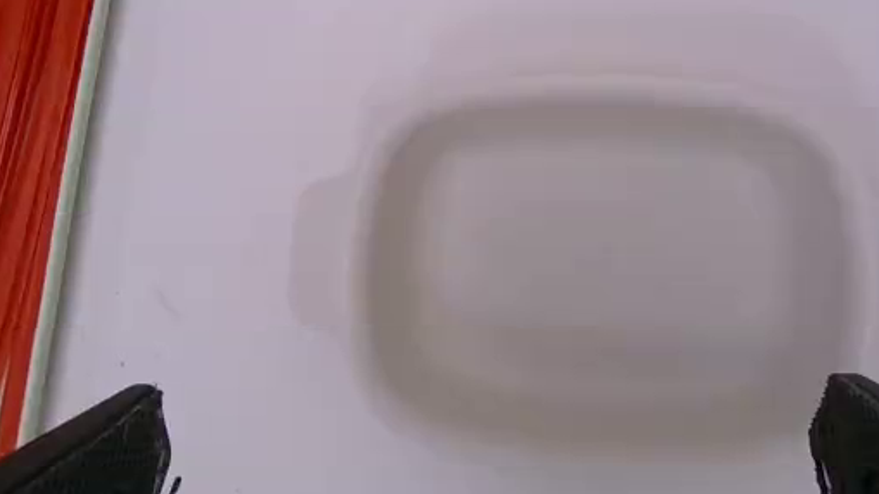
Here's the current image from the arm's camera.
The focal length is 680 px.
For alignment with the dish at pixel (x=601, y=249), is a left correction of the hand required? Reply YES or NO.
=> NO
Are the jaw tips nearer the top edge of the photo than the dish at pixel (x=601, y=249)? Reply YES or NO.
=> NO
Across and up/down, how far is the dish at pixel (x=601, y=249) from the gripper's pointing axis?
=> right: 5 cm, down: 9 cm
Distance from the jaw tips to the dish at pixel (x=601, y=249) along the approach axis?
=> around 18 cm
